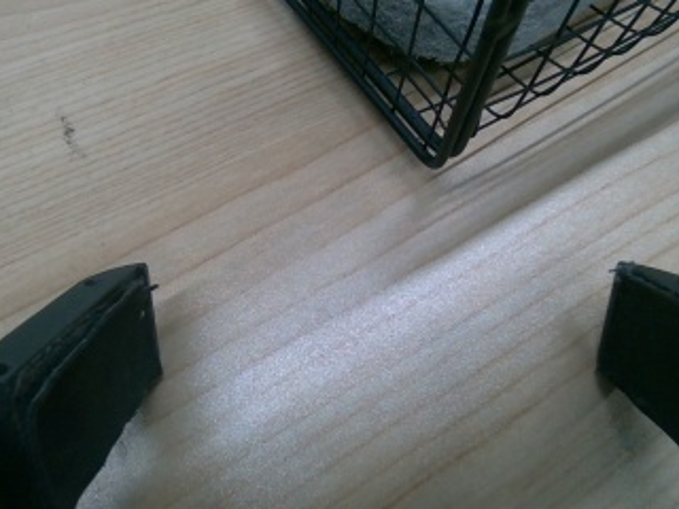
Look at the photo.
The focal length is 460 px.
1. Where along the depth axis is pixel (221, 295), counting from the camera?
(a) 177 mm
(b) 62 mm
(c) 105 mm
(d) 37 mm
c
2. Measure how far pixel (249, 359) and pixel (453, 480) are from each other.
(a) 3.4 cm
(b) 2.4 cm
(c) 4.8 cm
c
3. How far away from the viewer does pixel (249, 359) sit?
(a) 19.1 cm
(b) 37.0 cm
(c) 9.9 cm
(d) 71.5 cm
c
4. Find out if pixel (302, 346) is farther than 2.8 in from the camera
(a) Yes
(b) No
a
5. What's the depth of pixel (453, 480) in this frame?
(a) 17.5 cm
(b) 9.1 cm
b
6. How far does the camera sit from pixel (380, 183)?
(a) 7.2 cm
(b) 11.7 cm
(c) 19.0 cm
b
